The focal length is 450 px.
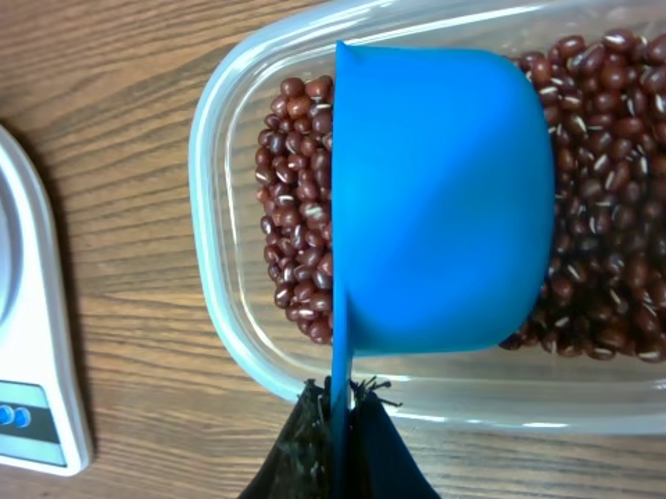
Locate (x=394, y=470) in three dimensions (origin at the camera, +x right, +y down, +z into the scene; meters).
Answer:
(0.008, 0.030, 0.061)

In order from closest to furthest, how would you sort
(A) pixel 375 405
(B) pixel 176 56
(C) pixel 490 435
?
1. (A) pixel 375 405
2. (C) pixel 490 435
3. (B) pixel 176 56

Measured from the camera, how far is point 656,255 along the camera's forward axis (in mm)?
119

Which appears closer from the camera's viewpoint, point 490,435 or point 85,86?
point 490,435

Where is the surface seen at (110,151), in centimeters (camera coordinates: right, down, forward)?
(-12.0, -5.3, 24.7)

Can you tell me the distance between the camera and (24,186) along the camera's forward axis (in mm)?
245

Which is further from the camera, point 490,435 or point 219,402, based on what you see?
point 219,402

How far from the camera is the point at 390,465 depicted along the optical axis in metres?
0.062

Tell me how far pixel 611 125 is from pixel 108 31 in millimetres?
239

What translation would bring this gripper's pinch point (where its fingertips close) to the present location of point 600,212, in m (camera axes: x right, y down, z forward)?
(0.074, -0.045, 0.033)

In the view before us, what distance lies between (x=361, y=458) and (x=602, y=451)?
6.35 inches

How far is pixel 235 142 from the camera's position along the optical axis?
5.75 inches

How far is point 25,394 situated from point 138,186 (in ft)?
0.465

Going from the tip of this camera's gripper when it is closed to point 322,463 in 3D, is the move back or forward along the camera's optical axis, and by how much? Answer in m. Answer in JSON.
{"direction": "back", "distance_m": 0.032}

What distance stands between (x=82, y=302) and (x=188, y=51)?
15.6cm

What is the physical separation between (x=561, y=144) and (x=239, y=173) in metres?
0.102

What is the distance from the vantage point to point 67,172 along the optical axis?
26.0 centimetres

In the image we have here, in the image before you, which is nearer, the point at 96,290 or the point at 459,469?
the point at 459,469

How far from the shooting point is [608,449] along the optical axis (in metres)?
0.176

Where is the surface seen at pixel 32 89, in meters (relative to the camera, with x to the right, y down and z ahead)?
(-0.171, -0.091, 0.261)

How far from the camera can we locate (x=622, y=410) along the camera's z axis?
0.109m

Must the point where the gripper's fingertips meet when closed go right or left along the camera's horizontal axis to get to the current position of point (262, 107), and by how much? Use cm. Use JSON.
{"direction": "left", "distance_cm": 2.6}

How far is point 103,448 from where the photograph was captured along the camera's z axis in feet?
0.919

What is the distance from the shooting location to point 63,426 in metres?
0.263

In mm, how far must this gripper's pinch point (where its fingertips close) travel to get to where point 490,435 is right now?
127

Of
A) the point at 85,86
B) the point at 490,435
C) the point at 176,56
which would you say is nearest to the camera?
the point at 490,435

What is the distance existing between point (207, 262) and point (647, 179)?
0.437 ft
